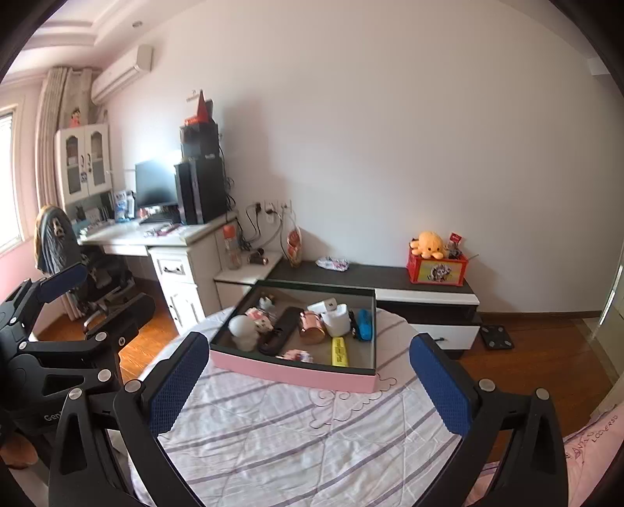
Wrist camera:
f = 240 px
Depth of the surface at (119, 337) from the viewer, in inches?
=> Roughly 3.7 in from the viewpoint.
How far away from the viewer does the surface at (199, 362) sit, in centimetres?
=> About 9.7 cm.
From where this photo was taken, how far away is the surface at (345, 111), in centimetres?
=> That's 113.4 cm.
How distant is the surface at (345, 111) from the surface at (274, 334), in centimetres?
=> Best guess: 124.1 cm.
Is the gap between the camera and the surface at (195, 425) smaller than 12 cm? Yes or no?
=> no
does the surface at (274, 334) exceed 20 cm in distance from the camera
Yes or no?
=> yes
